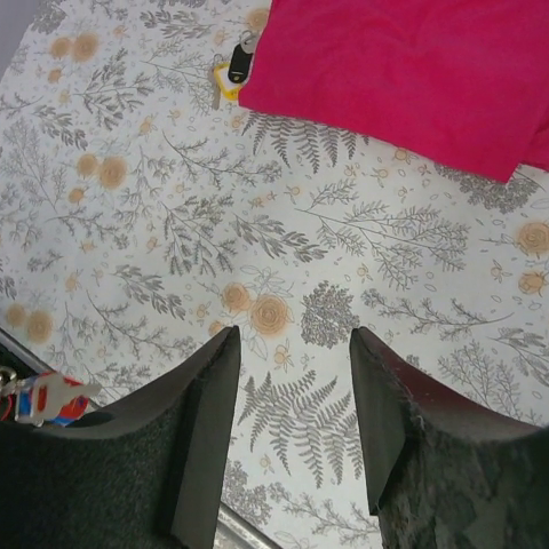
How far would my fingertips travel in a straight line to get to the red cloth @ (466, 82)? Answer in a sentence.
Answer:
From the end effector fingertips to the red cloth it is 353 millimetres.
